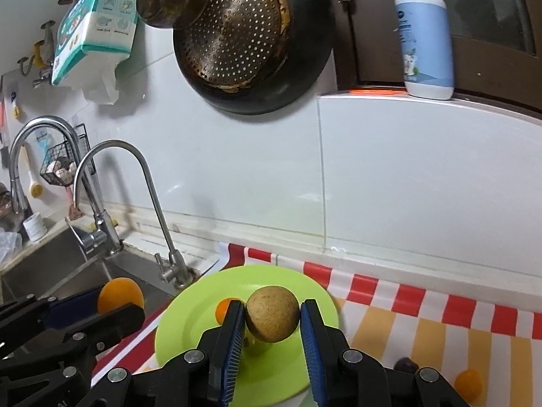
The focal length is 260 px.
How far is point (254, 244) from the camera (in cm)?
40.6
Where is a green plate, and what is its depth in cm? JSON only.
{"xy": [189, 327], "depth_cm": 30.4}
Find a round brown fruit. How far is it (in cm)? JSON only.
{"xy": [273, 313], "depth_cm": 11.2}
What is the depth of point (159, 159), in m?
0.447
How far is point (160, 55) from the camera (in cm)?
32.0
